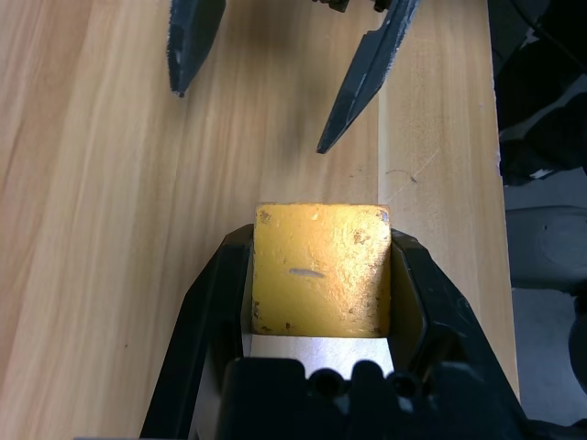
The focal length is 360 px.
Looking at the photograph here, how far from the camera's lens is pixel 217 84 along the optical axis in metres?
0.259

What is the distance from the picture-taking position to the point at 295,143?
0.824ft

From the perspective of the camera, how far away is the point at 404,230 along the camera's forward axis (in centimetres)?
24.0

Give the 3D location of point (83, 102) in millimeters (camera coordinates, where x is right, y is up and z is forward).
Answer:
(-146, 85, 250)

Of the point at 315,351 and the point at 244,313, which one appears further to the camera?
the point at 315,351

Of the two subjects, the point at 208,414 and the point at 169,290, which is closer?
the point at 208,414

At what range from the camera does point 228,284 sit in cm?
8.9

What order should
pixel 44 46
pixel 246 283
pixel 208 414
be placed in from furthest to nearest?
pixel 44 46, pixel 246 283, pixel 208 414

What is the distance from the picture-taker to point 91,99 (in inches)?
9.89

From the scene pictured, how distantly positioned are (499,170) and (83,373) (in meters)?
0.300

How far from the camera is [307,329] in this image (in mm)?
106

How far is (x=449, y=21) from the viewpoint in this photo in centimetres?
28.2

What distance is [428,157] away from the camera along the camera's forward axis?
0.254 m

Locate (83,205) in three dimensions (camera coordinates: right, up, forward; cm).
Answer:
(-13.6, 1.1, 23.3)

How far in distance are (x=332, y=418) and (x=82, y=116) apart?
0.266 meters

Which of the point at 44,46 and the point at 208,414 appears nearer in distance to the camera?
the point at 208,414

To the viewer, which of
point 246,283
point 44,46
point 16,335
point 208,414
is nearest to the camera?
point 208,414

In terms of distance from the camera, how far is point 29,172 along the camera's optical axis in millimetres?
236

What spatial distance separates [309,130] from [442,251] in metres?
0.122

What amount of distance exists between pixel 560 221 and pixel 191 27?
403mm

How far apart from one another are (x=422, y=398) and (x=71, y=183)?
9.81 inches

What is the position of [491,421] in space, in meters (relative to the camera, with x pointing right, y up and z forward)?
(0.031, -0.031, 0.056)

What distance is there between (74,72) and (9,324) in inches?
6.83
